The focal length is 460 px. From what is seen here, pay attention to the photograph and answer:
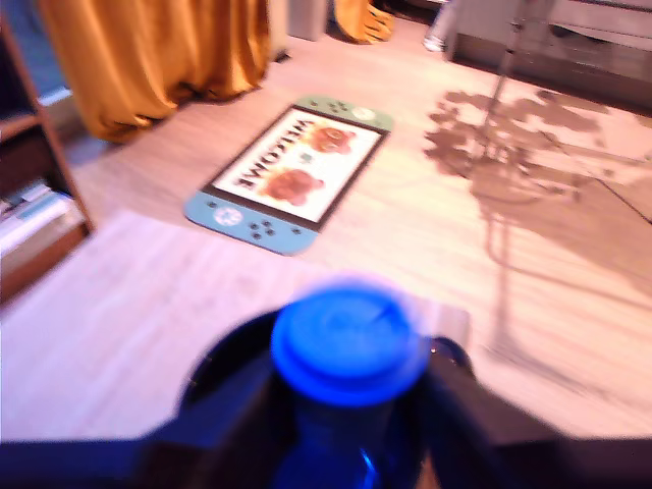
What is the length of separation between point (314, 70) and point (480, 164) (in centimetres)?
91.4

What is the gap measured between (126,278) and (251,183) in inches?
48.39

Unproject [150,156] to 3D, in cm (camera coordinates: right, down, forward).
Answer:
(-61.6, -31.6, 158.6)

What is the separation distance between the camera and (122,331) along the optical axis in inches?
10.90

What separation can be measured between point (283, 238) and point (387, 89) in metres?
1.03

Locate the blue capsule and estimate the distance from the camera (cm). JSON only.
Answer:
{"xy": [347, 341], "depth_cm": 9.3}

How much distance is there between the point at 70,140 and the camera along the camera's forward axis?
1642mm

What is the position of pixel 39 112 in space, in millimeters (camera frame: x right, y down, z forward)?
(-656, -307, 1043)

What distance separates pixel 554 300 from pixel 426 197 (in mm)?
502

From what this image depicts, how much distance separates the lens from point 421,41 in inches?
94.26

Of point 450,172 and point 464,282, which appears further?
point 450,172

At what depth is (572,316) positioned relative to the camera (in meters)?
1.20

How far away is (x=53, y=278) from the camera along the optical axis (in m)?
0.30

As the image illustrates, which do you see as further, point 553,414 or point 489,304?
point 489,304

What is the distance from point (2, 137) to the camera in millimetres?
986

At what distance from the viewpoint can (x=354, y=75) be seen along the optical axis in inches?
82.37

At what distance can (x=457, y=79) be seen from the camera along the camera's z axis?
2.12m

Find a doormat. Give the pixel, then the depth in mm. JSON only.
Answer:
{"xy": [289, 173], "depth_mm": 1552}
